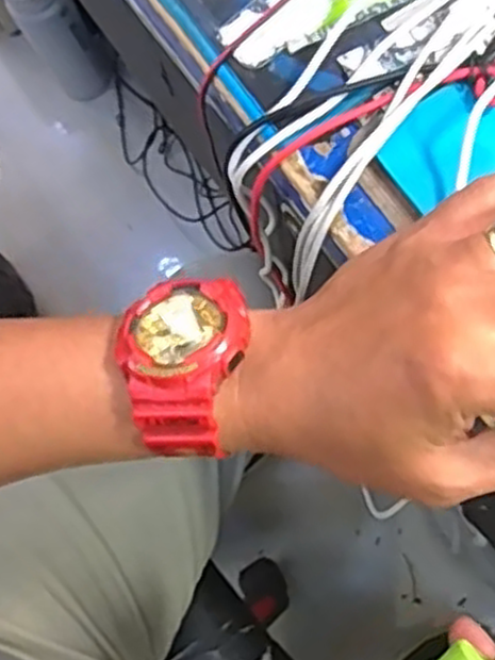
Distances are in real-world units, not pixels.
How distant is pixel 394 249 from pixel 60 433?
14.4 centimetres

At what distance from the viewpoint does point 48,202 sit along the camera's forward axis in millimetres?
1363

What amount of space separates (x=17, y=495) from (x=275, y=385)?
0.261 metres

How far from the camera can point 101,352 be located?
12.29 inches

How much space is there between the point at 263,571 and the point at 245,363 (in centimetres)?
80.3

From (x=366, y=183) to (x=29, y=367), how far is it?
154mm

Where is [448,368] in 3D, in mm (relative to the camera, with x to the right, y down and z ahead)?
(65, 13, 251)

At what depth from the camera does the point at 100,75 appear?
1243mm

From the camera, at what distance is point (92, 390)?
1.002 ft

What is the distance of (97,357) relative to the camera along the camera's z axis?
1.020 ft

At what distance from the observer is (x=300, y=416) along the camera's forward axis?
0.287 meters

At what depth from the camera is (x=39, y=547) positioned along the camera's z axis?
0.508 meters

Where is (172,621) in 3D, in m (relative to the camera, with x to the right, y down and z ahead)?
(-0.049, 0.200, 0.566)

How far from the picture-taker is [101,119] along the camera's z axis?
131.4cm

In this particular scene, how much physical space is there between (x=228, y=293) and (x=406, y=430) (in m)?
0.089

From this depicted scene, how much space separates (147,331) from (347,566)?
0.815m

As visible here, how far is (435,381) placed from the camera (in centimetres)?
25.3

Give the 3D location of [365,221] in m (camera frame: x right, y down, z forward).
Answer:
(0.051, -0.047, 0.334)
